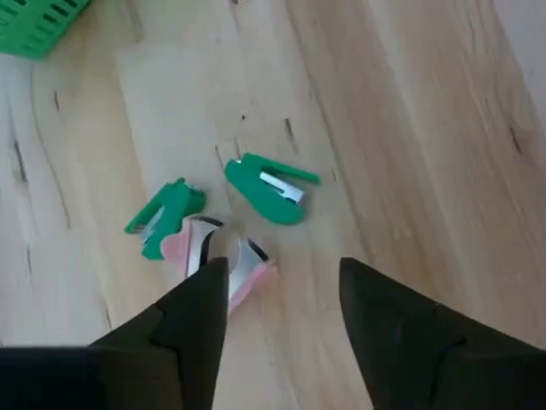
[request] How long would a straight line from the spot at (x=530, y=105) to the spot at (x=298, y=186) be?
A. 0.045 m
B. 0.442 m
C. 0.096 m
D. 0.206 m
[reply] C
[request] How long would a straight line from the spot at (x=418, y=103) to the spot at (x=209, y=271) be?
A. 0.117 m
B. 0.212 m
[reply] A
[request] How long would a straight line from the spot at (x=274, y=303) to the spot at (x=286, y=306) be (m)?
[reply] 0.005 m
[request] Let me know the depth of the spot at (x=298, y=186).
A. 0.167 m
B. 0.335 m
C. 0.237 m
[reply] A
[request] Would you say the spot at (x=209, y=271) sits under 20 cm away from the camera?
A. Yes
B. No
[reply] A
